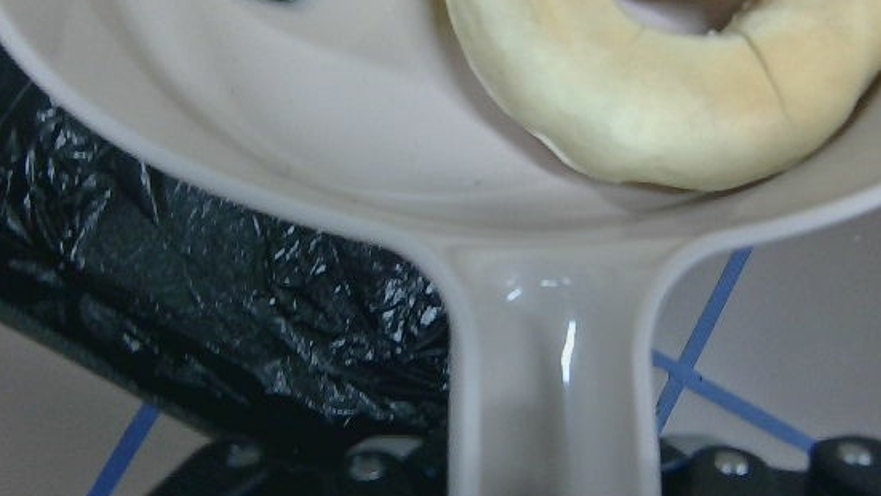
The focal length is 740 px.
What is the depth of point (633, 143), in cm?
15.3
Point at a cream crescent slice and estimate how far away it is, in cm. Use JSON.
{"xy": [633, 77], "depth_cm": 15.3}
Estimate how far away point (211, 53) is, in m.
0.171
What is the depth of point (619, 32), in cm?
15.5
